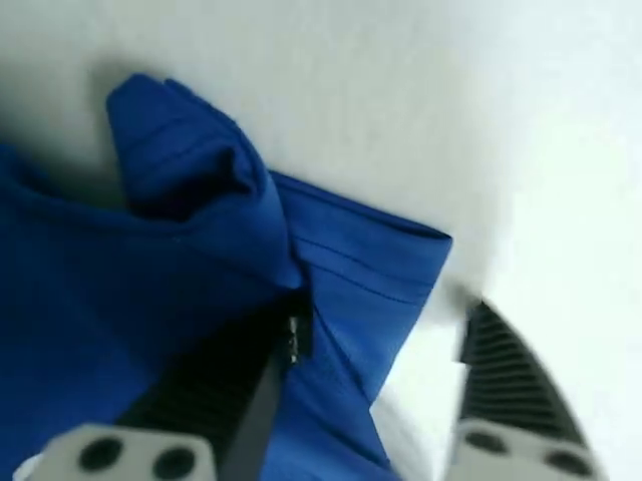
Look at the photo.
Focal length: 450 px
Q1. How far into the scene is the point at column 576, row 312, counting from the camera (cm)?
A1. Roughly 13.3 cm.

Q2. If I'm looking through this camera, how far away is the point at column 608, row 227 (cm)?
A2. Around 12.1 cm.

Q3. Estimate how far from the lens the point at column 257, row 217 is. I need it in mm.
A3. Roughly 115 mm.

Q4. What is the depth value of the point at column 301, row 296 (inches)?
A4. It's about 5.1 in away.

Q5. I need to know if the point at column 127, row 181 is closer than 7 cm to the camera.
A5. no

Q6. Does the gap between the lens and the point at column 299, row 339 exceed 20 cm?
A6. no

